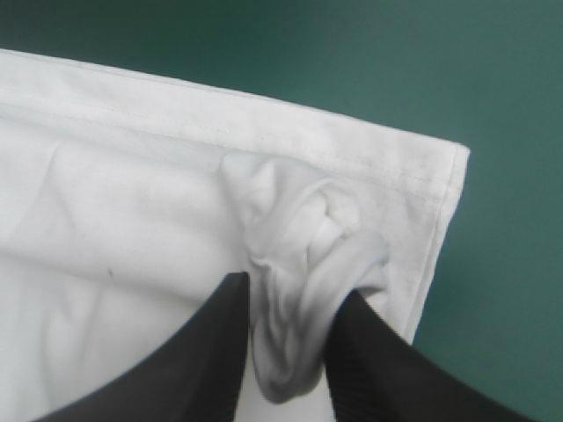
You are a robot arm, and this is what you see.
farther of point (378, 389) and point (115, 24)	point (115, 24)
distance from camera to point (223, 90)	7 inches
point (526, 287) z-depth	7 inches
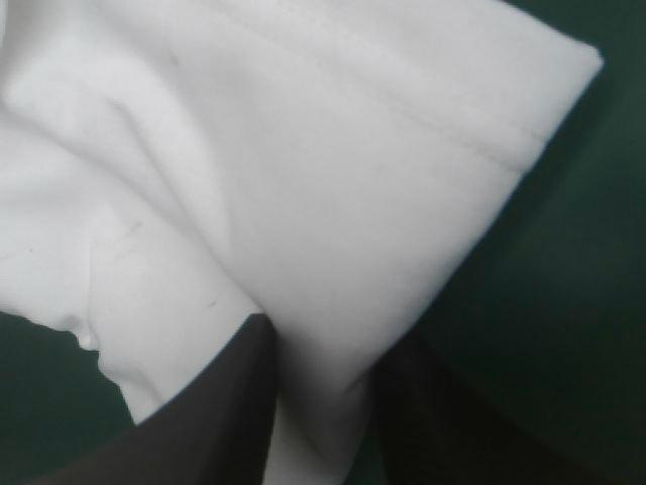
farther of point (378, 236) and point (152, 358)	point (152, 358)
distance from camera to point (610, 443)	4 inches
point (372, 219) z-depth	4 inches
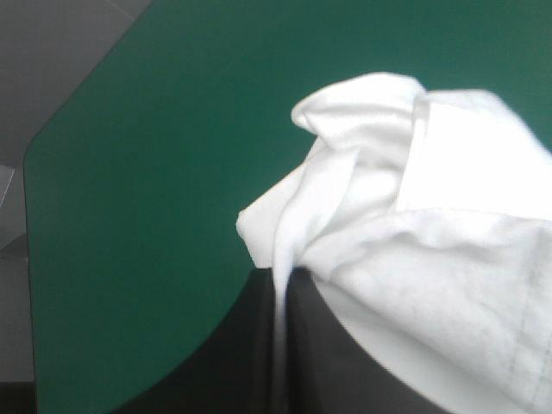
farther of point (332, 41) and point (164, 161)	point (164, 161)
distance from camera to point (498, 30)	9 inches
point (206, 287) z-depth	12 inches
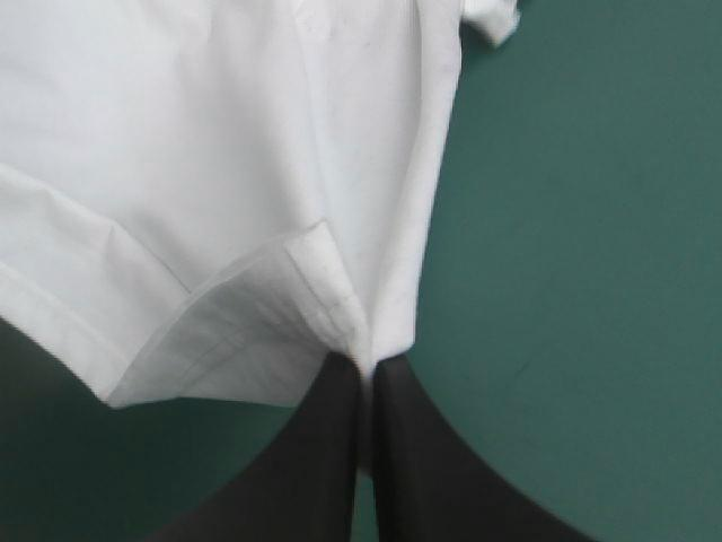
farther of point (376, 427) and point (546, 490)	point (546, 490)
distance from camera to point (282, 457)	3 inches
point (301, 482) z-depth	3 inches
